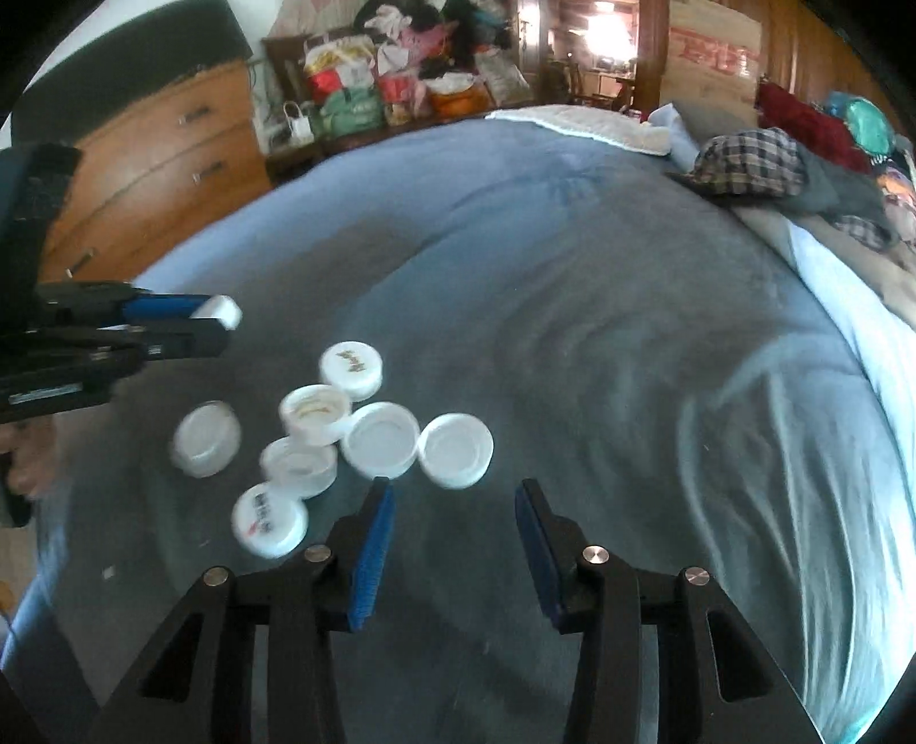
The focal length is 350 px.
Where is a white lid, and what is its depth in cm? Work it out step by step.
Location: (456, 443)
Edges: (418, 450), (493, 450)
Size in the image = 493 - 418 = 75 px
Actual size ≈ 3.0 cm
Depth = focal length · actual size / size in the image = 350 · 3.0 / 75 = 14.0 cm
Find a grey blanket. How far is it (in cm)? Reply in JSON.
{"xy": [644, 360], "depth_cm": 18.5}
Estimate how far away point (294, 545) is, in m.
0.120
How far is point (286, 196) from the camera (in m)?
0.350
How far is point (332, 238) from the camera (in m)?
0.269
